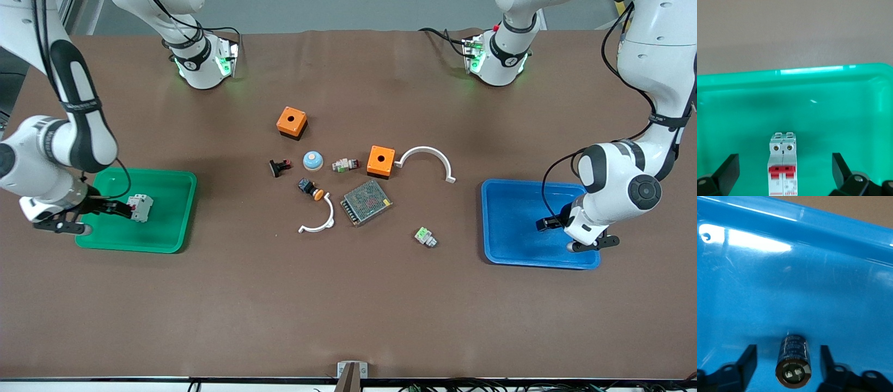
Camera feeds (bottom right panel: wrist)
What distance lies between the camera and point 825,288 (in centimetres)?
16.3

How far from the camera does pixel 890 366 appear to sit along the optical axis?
0.180m

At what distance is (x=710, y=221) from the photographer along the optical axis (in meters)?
0.150

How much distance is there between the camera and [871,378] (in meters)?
0.100

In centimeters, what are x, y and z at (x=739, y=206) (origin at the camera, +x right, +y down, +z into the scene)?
(-4.1, -6.4, 12.4)

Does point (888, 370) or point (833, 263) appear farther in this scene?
point (888, 370)

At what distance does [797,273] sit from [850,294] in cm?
5.6

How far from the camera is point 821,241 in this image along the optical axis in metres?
0.142

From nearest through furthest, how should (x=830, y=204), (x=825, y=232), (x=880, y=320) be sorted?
1. (x=825, y=232)
2. (x=830, y=204)
3. (x=880, y=320)

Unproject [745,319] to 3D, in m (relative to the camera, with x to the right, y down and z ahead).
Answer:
(-0.051, 0.026, 0.171)

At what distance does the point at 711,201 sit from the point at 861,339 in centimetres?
18.2

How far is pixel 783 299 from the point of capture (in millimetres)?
166

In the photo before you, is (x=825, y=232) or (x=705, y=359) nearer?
(x=825, y=232)

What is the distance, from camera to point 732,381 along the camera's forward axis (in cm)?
9.4

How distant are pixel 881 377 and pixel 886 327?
0.082 metres

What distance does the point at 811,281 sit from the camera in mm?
161

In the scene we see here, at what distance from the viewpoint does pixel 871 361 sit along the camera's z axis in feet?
0.587

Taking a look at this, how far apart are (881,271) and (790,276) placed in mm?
87

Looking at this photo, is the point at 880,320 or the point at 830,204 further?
the point at 880,320

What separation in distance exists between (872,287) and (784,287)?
8.6 cm

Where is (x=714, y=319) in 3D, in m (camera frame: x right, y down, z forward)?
(-0.082, 0.026, 0.172)

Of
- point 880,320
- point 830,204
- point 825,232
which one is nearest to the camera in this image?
point 825,232

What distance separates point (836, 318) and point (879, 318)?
44mm
